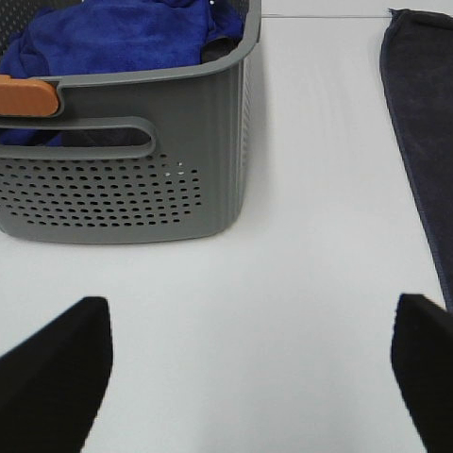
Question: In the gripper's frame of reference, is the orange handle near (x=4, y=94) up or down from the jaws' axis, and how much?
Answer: up: 3.5 cm

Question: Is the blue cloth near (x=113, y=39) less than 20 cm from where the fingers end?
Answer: no

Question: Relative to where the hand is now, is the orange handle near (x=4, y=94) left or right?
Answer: left

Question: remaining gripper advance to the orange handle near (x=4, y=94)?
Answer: 18.4 cm

